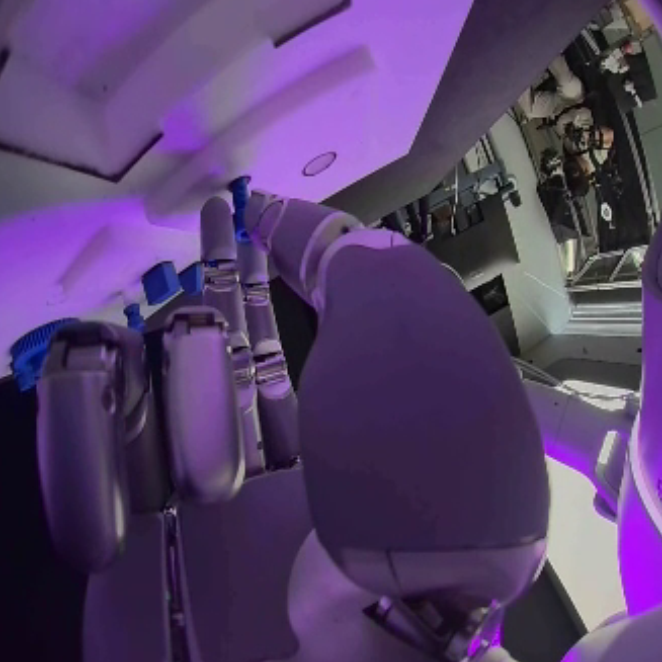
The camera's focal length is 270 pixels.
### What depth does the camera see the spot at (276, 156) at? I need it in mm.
Maybe 116 mm.

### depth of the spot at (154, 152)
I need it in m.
0.075 m from the camera.

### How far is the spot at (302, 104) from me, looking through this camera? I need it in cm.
8.8 cm or so.

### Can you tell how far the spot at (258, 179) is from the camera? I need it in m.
0.127 m.

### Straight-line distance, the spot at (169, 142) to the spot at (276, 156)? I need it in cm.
Estimated: 5.2 cm.

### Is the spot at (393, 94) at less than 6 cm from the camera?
No.

